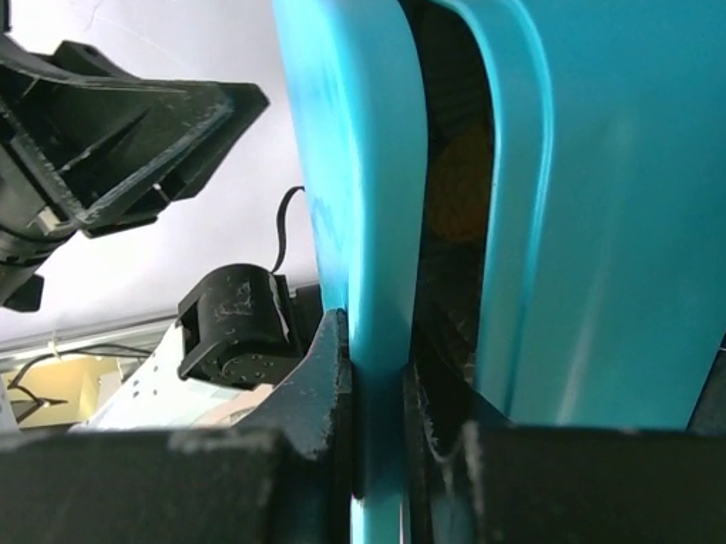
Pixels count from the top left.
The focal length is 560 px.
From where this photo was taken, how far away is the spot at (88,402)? 80.4 centimetres
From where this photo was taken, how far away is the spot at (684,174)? 8.8 centimetres
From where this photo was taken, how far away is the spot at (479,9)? 8.4 centimetres
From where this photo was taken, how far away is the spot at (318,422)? 8.0 centimetres
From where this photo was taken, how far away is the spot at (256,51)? 59.6 centimetres
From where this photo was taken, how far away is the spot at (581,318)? 10.1 centimetres
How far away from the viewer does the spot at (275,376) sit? 41.1 centimetres
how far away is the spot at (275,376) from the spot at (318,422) 34.0 centimetres
